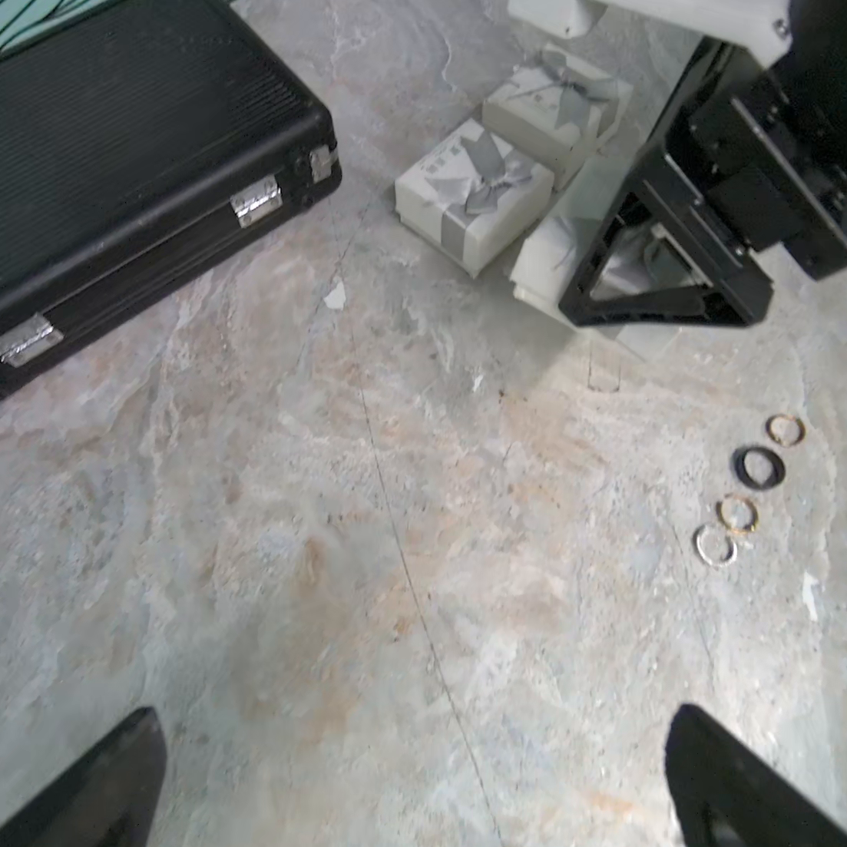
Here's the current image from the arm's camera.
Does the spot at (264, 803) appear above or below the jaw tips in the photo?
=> below
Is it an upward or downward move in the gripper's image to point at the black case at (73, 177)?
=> up
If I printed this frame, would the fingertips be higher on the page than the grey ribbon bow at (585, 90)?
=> no
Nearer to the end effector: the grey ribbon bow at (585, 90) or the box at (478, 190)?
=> the box
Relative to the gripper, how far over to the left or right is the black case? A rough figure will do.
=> 21 cm to the left
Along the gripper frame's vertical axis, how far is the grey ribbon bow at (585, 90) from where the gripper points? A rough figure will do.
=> 12 cm up
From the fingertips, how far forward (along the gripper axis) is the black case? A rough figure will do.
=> 29 cm
